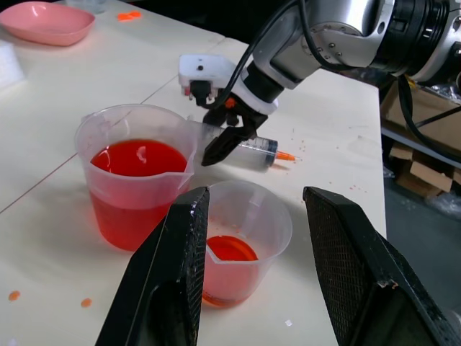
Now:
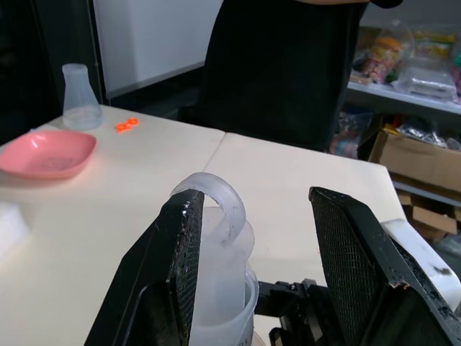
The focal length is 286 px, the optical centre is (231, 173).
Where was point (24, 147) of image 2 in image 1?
[24, 12]
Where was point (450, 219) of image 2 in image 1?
[447, 178]
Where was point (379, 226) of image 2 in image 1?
on the gripper
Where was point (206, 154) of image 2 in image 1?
[201, 52]
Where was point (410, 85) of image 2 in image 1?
hidden
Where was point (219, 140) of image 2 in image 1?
[217, 42]
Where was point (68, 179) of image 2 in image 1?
[65, 47]
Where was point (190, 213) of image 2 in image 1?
on the gripper
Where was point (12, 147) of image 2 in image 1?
[12, 9]
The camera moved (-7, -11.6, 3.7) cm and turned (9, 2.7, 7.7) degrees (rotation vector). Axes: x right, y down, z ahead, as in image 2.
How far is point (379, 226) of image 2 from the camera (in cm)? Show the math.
In image 1: it moves with the camera, so can't triangulate
Depth ≈ 7.2 cm
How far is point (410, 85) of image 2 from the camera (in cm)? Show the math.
In image 1: hidden, so can't triangulate
Depth ≈ 126.2 cm
